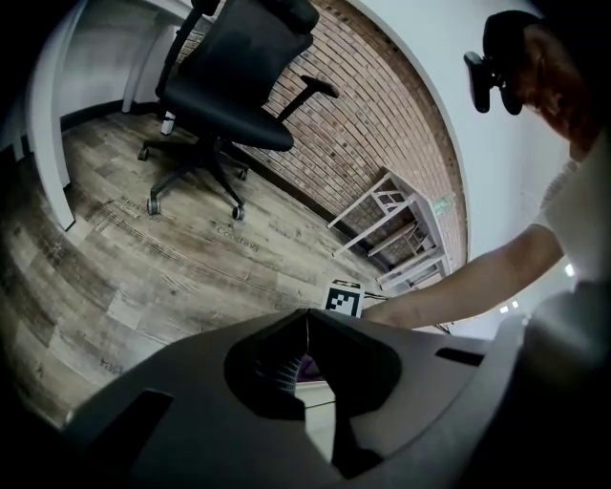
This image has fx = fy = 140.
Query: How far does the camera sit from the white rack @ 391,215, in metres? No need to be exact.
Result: Estimated at 0.82 m.
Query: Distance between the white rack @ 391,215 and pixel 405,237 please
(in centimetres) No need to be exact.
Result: That's roughly 74 cm.
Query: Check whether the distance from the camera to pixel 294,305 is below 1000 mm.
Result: Yes.
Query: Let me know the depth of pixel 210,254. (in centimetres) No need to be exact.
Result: It's roughly 50 cm from the lens.
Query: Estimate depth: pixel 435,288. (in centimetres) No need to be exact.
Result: Depth: 18 cm.
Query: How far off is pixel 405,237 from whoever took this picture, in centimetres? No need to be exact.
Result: I'd say 134 cm.
